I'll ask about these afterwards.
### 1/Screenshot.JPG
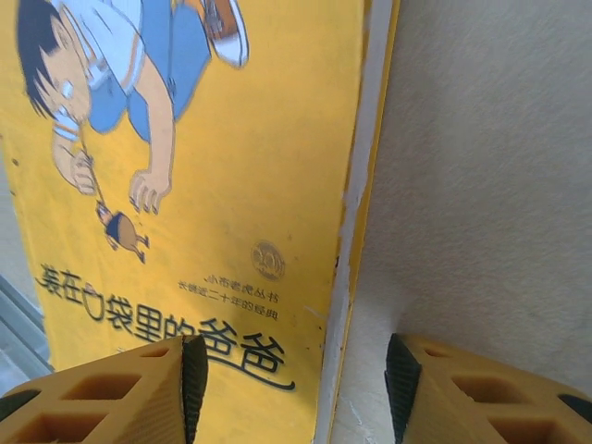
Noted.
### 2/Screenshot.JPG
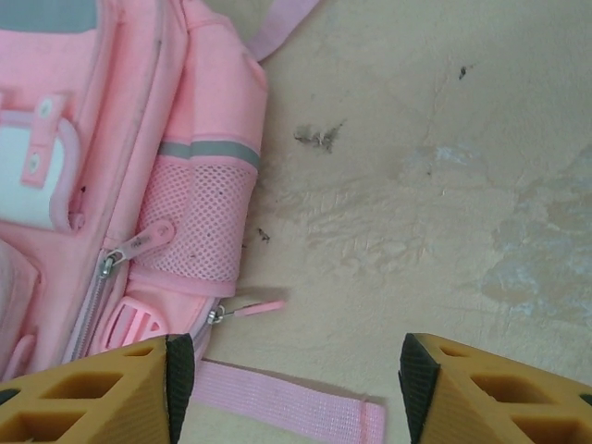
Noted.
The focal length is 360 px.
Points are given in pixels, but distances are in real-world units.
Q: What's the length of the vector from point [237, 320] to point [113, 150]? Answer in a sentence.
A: A string stretched from point [237, 320] to point [113, 150] would measure 12.4 cm.
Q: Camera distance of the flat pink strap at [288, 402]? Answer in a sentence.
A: The flat pink strap at [288, 402] is at a depth of 21.3 cm.
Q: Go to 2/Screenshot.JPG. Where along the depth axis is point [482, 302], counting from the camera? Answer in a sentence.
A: Point [482, 302] sits 19.8 cm from the camera.
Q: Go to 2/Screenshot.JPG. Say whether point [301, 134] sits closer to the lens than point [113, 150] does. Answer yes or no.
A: No.
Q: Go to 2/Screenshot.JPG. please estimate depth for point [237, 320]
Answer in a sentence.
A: Point [237, 320] has a depth from the camera of 23.2 cm.
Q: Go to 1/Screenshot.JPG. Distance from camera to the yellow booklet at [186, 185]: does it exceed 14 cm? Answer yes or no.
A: No.
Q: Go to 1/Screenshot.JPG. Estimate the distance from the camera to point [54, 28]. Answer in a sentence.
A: The camera sees point [54, 28] at a depth of 9.2 cm.
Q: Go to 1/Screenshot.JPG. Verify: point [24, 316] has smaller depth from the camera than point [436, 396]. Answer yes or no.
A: No.
